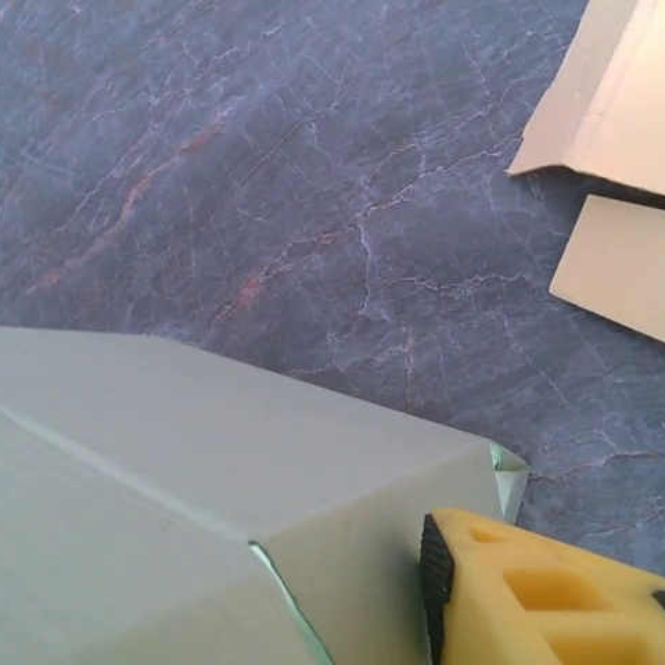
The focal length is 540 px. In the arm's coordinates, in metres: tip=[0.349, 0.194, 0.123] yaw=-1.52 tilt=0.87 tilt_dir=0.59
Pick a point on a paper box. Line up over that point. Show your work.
Paper box: pixel (655, 103)
Spot straight below the gripper: (333, 531)
Error right in the image ≈ 0.062 m
Error up in the image ≈ 0.112 m
Image right, in the arm's axes = (cos(yaw), sin(yaw)) = (cos(-1.52), sin(-1.52)) = (0.051, -0.999)
Image up, in the arm's axes = (-sin(yaw), cos(yaw)) = (0.999, 0.051)
Move = error right × image right + error up × image up = 0.062 × (0.051, -0.999) + 0.112 × (0.999, 0.051) = (0.115, -0.056) m
Goal = tip + move = (0.349, 0.194) + (0.115, -0.056) = (0.464, 0.138) m
Length of the move = √(0.115² + (-0.056)²) = 0.128 m
Already lined up (within 0.02 m)? 0.128 ≥ 0.02, so no
